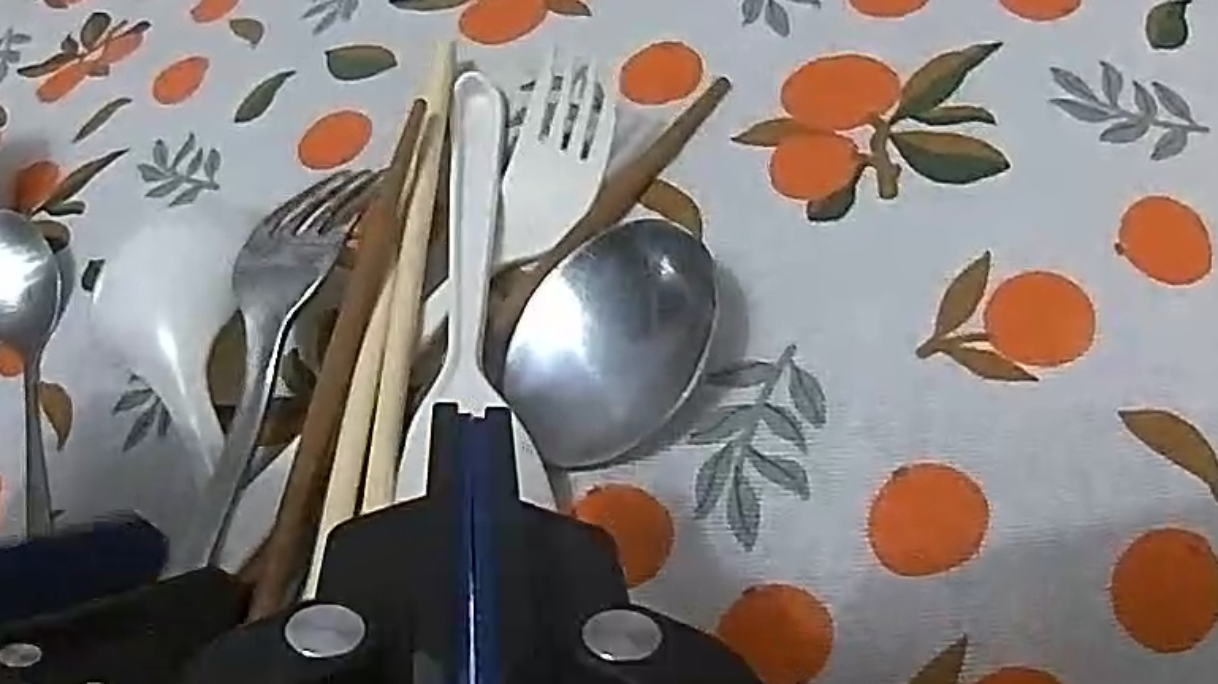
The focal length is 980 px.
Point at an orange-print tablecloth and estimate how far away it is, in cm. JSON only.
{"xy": [1106, 114], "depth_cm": 17.8}
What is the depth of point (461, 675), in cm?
7.8
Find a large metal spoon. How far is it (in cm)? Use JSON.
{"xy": [605, 342], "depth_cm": 16.4}
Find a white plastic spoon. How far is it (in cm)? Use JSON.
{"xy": [474, 222], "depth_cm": 20.9}
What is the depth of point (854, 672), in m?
0.132
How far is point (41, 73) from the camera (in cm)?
35.2
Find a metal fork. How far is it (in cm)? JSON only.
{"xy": [292, 265], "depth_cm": 20.9}
